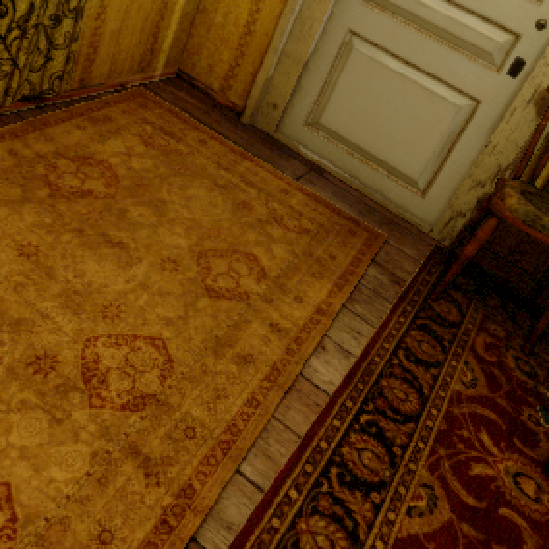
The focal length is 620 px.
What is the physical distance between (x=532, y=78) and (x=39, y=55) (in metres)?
2.29

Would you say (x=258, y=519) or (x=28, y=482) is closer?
(x=28, y=482)

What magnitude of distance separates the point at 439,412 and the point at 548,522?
1.53ft

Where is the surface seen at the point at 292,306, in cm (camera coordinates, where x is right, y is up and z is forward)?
(7, -11, 252)

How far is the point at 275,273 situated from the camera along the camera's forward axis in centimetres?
263

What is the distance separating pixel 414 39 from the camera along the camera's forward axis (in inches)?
122

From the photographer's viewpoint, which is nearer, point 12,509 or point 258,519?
point 12,509

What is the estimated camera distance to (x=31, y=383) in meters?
1.82

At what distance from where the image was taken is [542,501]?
2.26m

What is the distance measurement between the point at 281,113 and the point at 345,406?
76.9 inches

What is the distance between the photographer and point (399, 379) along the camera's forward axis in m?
2.44

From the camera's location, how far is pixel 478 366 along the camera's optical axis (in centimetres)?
270

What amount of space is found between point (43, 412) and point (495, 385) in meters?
1.77

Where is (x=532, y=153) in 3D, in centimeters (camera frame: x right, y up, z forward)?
(121, 58, 284)

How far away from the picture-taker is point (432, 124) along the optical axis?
324cm

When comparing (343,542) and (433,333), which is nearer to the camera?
(343,542)

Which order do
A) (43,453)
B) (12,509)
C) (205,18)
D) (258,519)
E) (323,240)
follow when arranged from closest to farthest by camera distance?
(12,509) → (43,453) → (258,519) → (323,240) → (205,18)

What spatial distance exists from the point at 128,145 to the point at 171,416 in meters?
1.51

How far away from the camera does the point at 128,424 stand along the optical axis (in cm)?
184

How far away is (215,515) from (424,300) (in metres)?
1.53

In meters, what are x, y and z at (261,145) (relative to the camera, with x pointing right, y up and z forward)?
(-0.07, 0.76, 3.53)

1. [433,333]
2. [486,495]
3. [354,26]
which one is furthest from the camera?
[354,26]

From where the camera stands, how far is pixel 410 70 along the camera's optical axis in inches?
125
